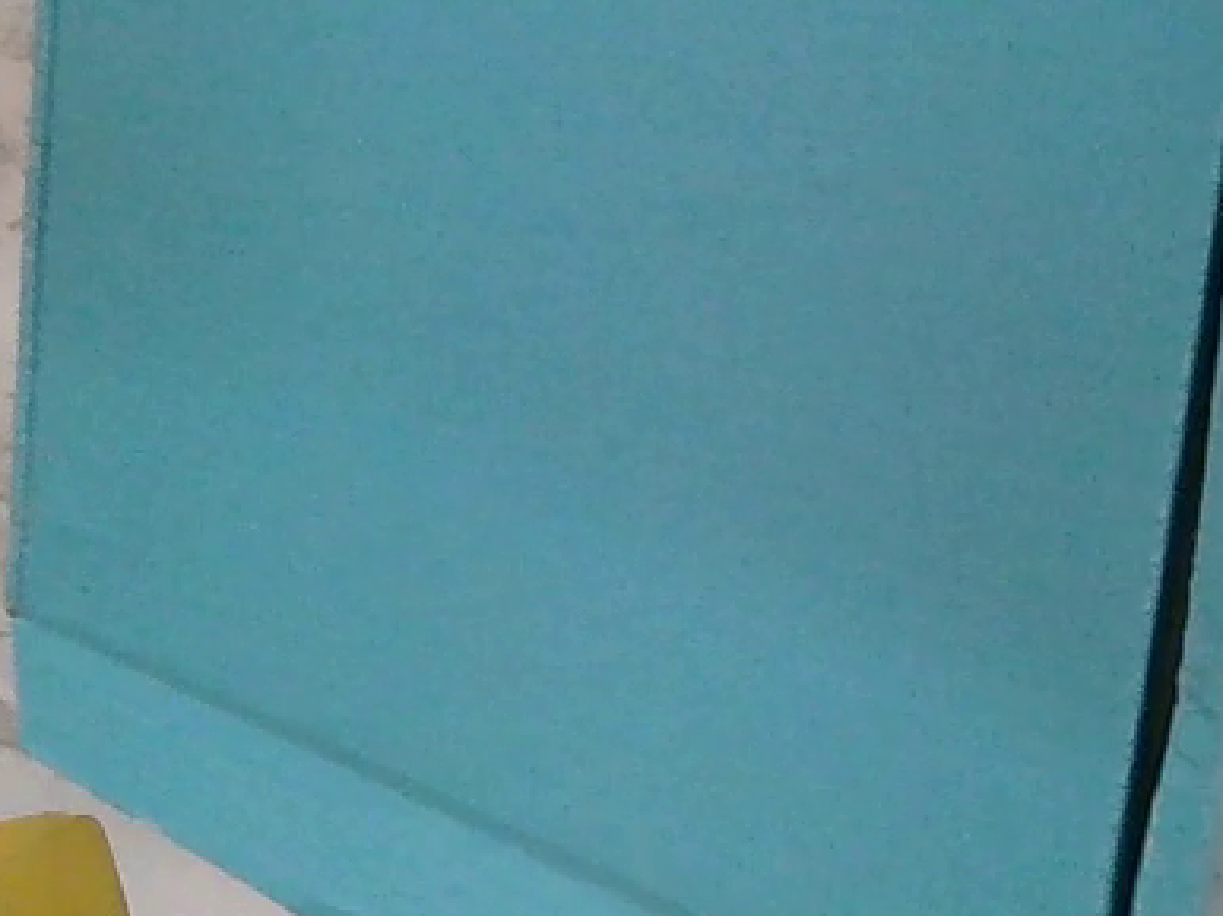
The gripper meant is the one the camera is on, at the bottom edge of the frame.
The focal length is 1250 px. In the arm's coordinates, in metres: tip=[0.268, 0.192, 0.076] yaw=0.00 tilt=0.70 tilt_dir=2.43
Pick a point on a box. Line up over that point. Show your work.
Box: pixel (635, 362)
Going straight down, the gripper lands at: (921, 777)
Offset right in the picture: about -0.033 m
Offset up in the picture: about 0.041 m
Picture right, in the arm's axes = (cos(yaw), sin(yaw)) = (cos(0.00), sin(0.00)) = (1.000, 0.000)
Picture up, in the arm's axes = (-sin(yaw), cos(yaw)) = (0.000, 1.000)
Move = offset right * picture right + offset up * picture up = -0.033 * (1.000, 0.000) + 0.041 * (0.000, 1.000) = (-0.033, 0.041) m
Target = tip + move = (0.268, 0.192) + (-0.033, 0.041) = (0.235, 0.233) m
Distance to move = sqrt((-0.033)^2 + 0.041^2) = 0.053 m
Lined up already (within 0.02 m)? 0.053 >= 0.02, so no
